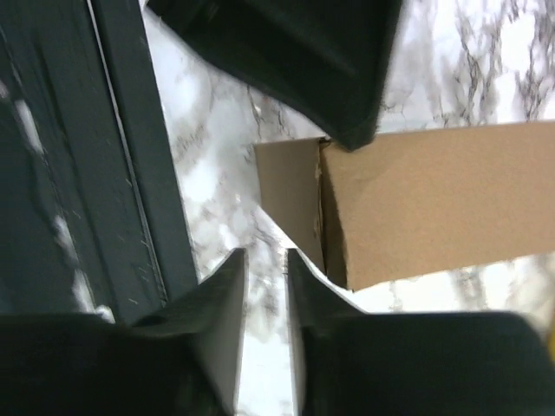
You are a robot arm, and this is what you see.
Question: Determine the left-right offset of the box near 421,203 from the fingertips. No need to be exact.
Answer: Looks like 6 cm to the right.

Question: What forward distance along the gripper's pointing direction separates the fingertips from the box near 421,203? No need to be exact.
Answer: About 1 cm, forward only.

